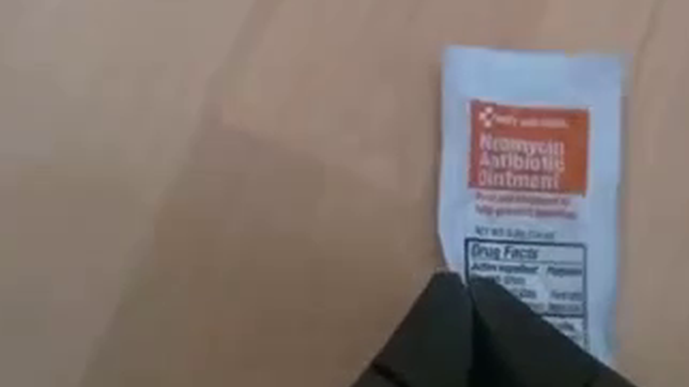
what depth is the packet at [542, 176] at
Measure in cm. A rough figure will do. 12 cm
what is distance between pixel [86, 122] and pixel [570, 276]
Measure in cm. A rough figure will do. 8 cm
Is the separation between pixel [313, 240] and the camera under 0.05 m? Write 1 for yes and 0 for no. 0
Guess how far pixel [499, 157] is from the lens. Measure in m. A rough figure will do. 0.12 m
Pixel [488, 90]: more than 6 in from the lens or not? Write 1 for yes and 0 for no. 0
